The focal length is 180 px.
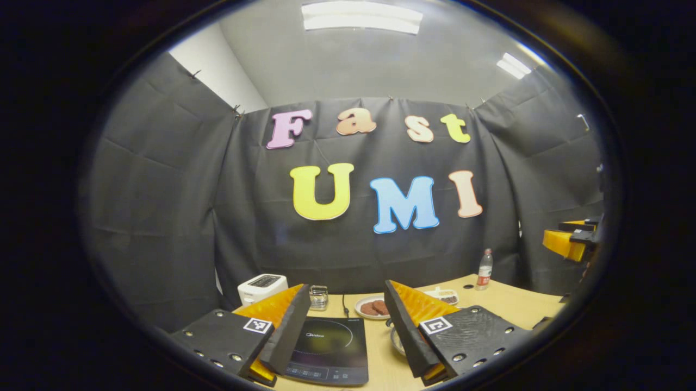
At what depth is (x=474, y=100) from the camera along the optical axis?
172.2 centimetres

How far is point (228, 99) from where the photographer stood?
3.980 ft

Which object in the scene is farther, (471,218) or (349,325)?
(471,218)

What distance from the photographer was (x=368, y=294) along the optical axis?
2.557 ft

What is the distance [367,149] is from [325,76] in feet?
5.695

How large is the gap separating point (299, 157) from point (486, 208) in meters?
1.233

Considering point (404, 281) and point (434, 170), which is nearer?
point (404, 281)

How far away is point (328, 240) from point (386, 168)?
0.553m

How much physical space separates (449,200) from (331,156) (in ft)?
2.474

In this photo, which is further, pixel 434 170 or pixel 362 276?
pixel 434 170

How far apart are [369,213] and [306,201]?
34.0cm

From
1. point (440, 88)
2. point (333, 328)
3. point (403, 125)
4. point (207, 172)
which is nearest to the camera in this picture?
point (333, 328)

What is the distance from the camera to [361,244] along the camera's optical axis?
2.815 feet

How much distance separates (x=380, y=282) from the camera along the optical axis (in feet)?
2.660

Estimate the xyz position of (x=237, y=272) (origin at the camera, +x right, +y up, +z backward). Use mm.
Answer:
(-634, -480, -778)

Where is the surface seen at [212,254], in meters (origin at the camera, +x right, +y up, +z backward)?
(-0.767, -0.356, -0.725)

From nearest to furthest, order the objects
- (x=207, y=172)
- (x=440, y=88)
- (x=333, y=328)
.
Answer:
(x=333, y=328), (x=207, y=172), (x=440, y=88)

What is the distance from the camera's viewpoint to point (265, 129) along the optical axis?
103.3 cm

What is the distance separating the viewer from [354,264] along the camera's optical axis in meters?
0.836

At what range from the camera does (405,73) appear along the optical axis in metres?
1.603

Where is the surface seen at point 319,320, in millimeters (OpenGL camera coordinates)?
(-94, -466, -447)

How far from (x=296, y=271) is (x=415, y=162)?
971 mm

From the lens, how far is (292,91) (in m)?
1.938
